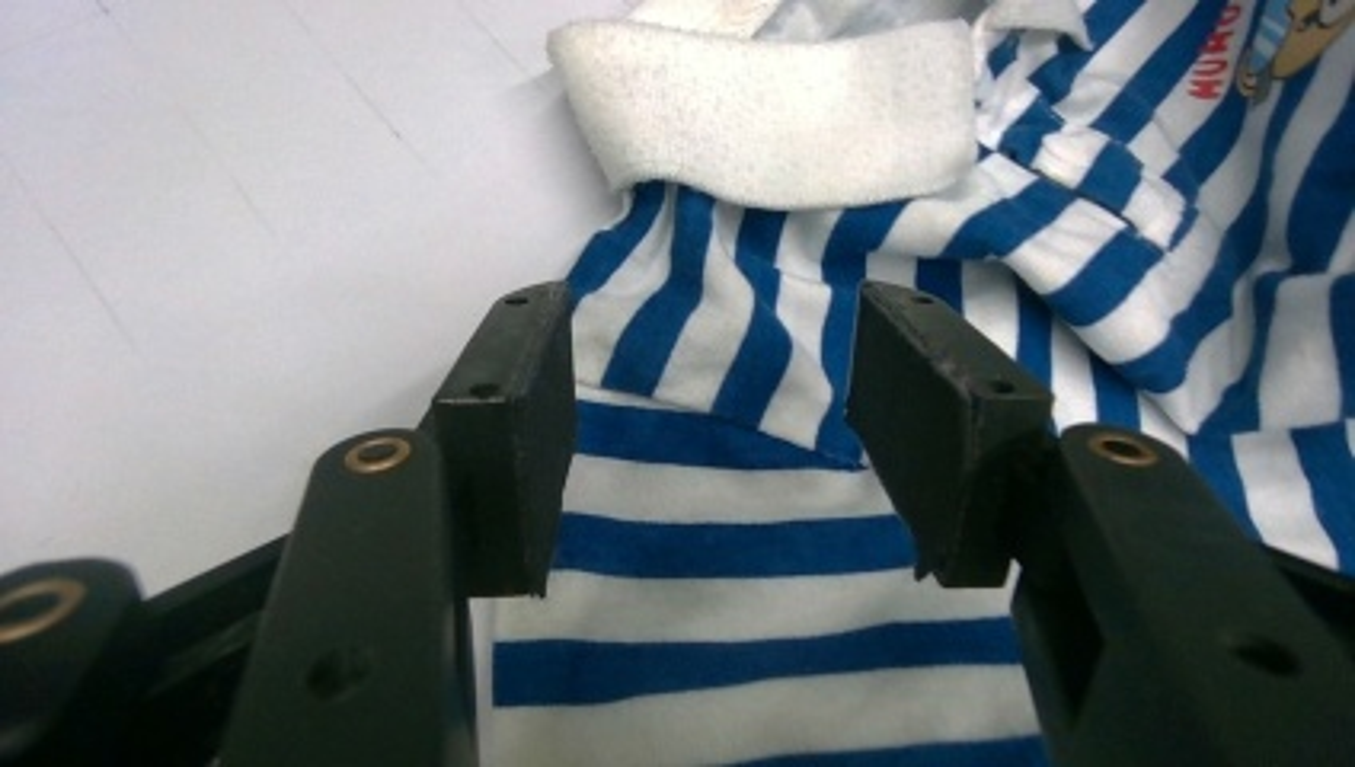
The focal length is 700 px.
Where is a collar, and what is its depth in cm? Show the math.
Pixel: (768, 110)
Opposite edges: (570, 105), (973, 105)
Size in the image = 973 - 570 = 403 px
True size ≈ 8.1 cm
Distance from the camera = focal length · true size / size in the image = 700 · 8.1 / 403 = 14.1 cm
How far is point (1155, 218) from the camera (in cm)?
14.4
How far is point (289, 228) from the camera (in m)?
0.129
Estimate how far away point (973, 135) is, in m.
0.140
